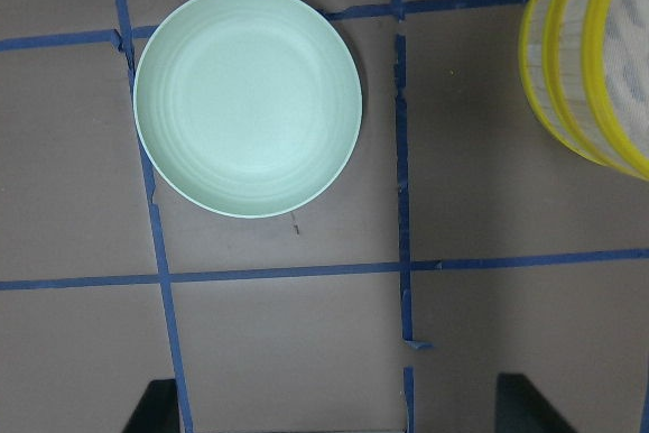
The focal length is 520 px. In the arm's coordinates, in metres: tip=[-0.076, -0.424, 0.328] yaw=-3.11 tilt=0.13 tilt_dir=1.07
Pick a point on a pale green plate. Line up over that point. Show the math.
Pale green plate: pixel (249, 101)
Going straight down, the gripper lands at: (332, 183)
Gap right in the picture ≈ -0.075 m
Gap up in the picture ≈ 0.079 m
Picture right, in the arm's axes = (cos(yaw), sin(yaw)) = (cos(-3.11), sin(-3.11)) = (-1.000, -0.032)
Picture up, in the arm's axes = (-sin(yaw), cos(yaw)) = (0.032, -1.000)
Move = gap right × picture right + gap up × picture up = -0.075 × (-1.000, -0.032) + 0.079 × (0.032, -1.000) = (0.078, -0.077) m
New position = tip + move = (-0.076, -0.424) + (0.078, -0.077) = (0.002, -0.501) m
Distance to move = √(0.078² + (-0.077)²) = 0.110 m
Lined up to begin with (within 0.02 m)? 0.110 ≥ 0.02, so no
